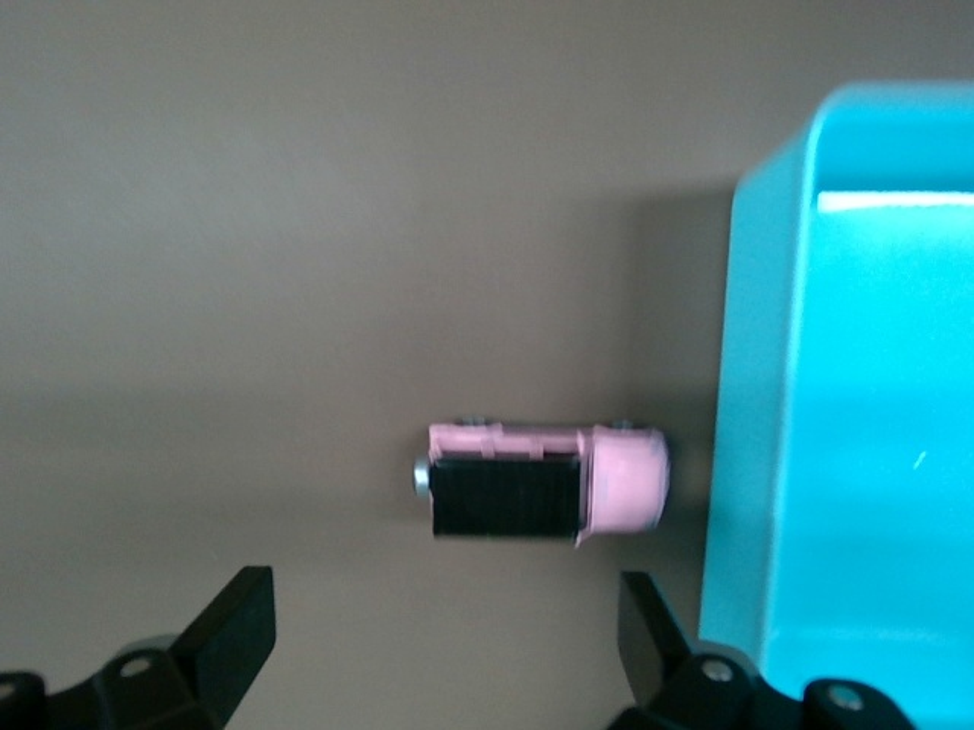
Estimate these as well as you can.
If you want to line up with the turquoise bin located at (840, 569), is it a left or a right move? Reply in plain English.
Aligning the TCP with the turquoise bin located at (840, 569) requires a shift to the right.
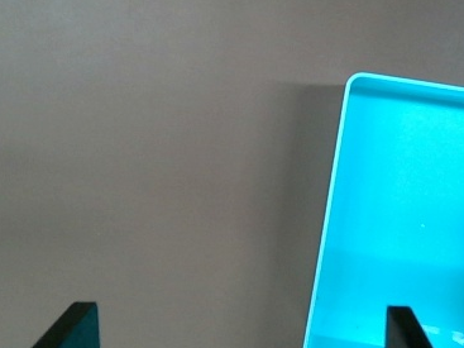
If you want to line up with the turquoise bin located at (459, 190), is it a left or a right move? Reply in plain English.
Aligning the TCP with the turquoise bin located at (459, 190) requires a shift to the right.
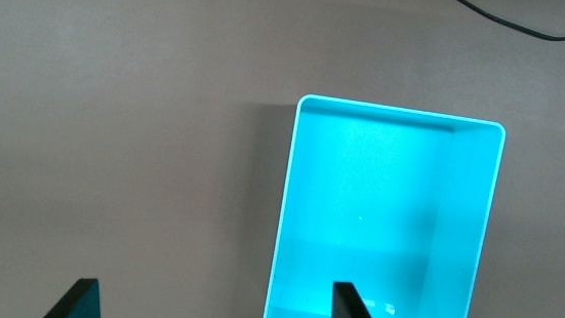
If you want to line up with the turquoise bin located at (390, 186), is it a left or a right move? Reply in plain English.
Aligning the TCP with the turquoise bin located at (390, 186) requires a shift to the right.
